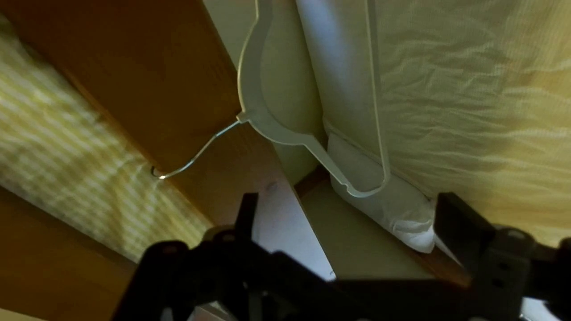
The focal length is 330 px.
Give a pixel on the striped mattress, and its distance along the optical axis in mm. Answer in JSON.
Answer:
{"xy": [94, 151], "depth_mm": 237}

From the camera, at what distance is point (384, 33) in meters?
1.063

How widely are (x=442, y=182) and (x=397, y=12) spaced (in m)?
0.729

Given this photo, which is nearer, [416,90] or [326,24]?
[416,90]

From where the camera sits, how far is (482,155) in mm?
1057

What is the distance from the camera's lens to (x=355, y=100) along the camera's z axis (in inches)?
59.44

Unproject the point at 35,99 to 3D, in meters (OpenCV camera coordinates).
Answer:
(-0.147, -0.037, 0.190)

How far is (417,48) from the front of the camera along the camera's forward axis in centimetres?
98.3

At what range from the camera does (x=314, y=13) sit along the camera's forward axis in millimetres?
1318

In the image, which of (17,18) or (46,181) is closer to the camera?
(17,18)

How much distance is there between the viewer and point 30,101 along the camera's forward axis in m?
0.189

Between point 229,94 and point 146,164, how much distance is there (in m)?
0.089

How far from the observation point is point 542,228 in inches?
40.79

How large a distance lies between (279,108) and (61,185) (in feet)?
4.965

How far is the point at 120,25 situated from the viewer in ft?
0.627

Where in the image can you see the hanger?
[258, 119]

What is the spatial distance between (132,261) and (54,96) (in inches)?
7.60

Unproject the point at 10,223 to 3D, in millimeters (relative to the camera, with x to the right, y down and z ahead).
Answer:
(-200, 44, 236)

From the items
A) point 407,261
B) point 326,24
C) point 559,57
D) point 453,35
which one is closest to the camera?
point 559,57
